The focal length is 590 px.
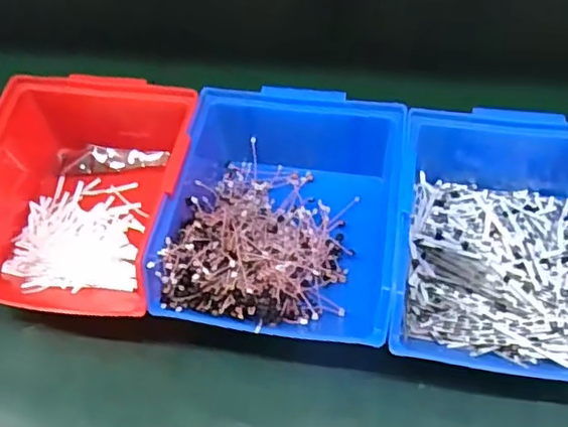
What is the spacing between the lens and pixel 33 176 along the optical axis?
0.399 m

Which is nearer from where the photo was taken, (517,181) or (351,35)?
(517,181)

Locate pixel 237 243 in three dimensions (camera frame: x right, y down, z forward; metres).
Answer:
(-0.026, 0.016, 0.323)

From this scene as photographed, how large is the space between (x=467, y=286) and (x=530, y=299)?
33mm

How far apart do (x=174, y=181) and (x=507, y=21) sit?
1.101 metres

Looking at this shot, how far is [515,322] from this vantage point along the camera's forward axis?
310 mm

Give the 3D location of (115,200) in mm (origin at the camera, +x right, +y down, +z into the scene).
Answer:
(-108, -8, 378)

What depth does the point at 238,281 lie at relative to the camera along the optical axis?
309 millimetres

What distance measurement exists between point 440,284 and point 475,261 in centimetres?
2.4

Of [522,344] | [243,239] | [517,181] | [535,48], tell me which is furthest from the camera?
[535,48]

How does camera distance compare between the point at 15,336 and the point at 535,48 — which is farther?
the point at 535,48

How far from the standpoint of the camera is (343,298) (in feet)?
1.113

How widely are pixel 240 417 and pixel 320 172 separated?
16.2 cm

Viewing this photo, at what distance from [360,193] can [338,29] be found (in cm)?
101.3

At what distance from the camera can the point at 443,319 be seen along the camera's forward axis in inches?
12.43

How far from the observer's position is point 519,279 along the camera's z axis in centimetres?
32.3

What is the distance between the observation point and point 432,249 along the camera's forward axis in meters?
0.337

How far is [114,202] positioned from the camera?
1.240 ft

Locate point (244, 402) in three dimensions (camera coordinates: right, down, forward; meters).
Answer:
(-0.022, 0.103, 0.321)

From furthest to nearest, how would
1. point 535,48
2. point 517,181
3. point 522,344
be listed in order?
point 535,48 > point 517,181 > point 522,344

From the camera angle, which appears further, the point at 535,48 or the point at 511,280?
the point at 535,48

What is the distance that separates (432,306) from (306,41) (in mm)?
1072

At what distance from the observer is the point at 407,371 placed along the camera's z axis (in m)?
0.318
